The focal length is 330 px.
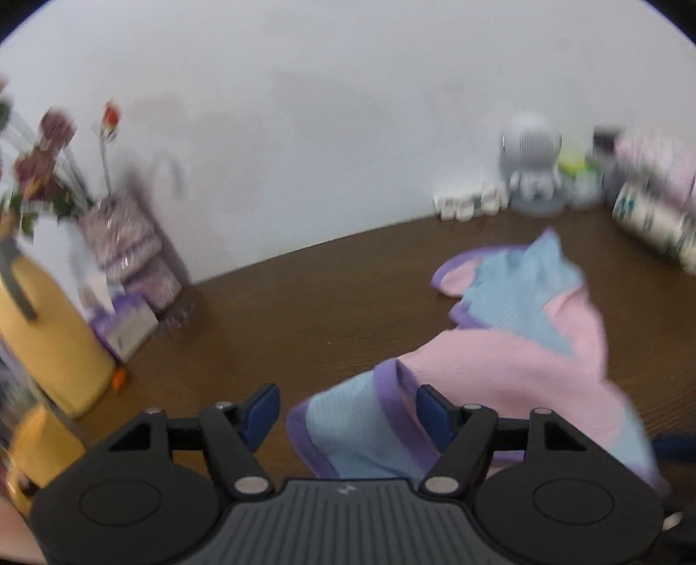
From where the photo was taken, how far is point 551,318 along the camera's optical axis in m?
0.202

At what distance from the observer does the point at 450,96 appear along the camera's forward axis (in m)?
0.359

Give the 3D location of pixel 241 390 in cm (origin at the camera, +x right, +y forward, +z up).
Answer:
(-10.2, 29.4, -7.3)

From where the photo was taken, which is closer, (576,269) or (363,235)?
(576,269)

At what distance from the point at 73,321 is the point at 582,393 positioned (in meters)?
0.614

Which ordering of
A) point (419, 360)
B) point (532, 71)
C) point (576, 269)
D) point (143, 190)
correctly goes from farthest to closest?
1. point (143, 190)
2. point (532, 71)
3. point (576, 269)
4. point (419, 360)

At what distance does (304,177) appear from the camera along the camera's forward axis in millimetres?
469

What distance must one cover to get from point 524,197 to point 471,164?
92mm

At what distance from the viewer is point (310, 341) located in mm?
320

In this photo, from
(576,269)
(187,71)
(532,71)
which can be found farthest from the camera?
(187,71)

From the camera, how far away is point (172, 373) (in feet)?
1.186

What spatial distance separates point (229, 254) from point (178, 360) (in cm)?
26.2

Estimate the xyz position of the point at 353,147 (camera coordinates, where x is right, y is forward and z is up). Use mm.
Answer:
(8, 430, 246)

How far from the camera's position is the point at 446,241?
387 mm

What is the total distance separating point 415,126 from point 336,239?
0.218m

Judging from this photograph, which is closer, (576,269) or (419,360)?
(419,360)

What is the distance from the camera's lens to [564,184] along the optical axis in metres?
0.358

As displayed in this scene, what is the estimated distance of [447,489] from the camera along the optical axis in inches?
2.41

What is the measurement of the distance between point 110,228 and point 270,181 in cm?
30.2

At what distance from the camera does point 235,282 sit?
0.516 meters

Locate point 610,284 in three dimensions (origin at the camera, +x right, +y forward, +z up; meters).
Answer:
(0.246, 0.228, 0.028)

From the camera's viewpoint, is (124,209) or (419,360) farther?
(124,209)

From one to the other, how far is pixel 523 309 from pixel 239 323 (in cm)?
32.7
